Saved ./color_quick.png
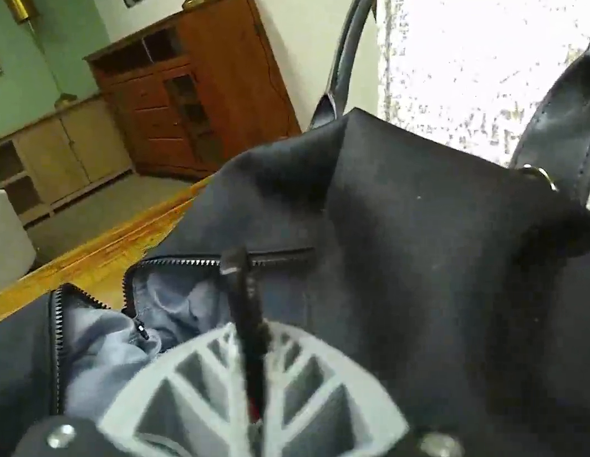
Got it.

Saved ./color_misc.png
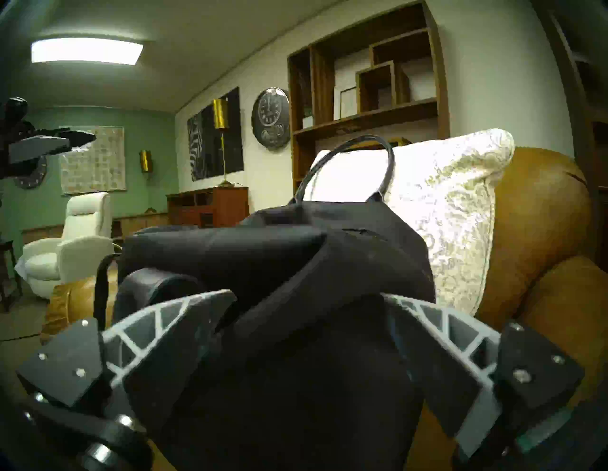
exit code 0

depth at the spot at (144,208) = 3.69 m.
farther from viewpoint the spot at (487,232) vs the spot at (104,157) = The spot at (104,157).
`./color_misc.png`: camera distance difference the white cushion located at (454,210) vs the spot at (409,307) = 0.22 m.
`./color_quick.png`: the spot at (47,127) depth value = 3.75 m.
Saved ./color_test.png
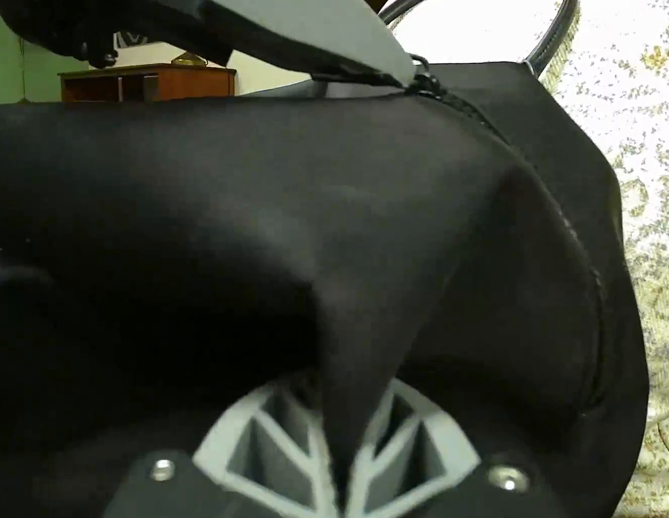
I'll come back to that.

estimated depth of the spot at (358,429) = 0.09 m.
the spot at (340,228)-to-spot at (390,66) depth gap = 0.04 m.
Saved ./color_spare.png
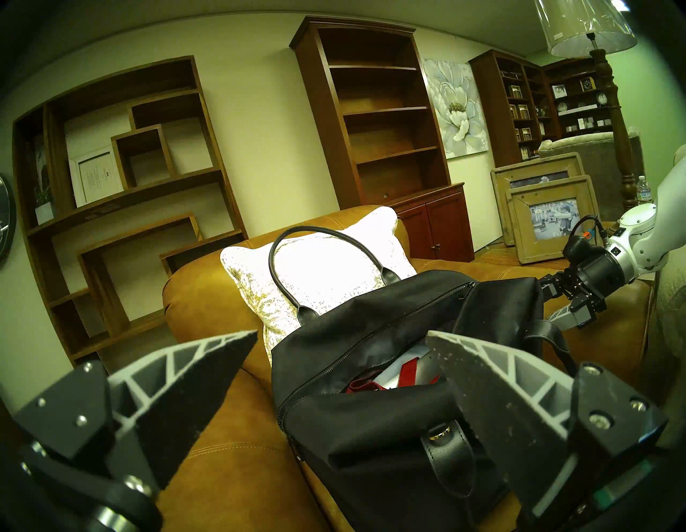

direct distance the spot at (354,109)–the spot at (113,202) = 1.72 m.
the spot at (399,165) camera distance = 2.15 m.
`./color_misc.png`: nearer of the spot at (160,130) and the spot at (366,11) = The spot at (366,11).
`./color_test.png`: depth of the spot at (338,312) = 0.09 m.
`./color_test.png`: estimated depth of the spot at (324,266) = 0.09 m.
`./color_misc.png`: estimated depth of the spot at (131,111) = 3.36 m.
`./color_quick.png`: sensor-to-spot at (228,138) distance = 2.84 m.
